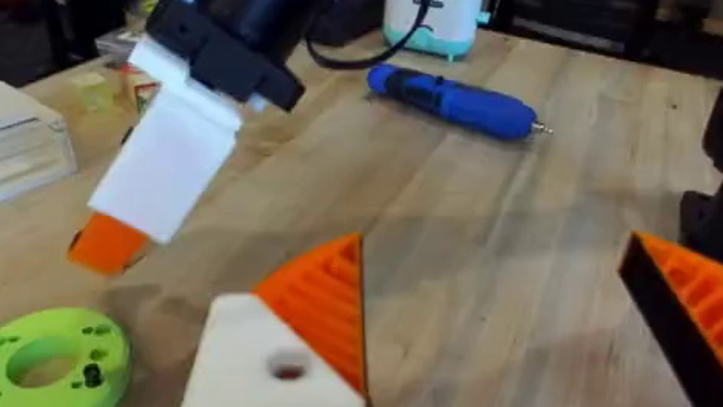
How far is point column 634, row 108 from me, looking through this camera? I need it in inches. 28.6 inches
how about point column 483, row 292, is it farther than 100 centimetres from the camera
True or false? False
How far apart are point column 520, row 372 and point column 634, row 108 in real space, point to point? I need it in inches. 19.7 inches
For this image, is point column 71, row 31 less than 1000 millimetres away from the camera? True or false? False
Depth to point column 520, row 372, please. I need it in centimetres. 35.8 centimetres
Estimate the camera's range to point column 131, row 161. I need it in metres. 0.235 metres
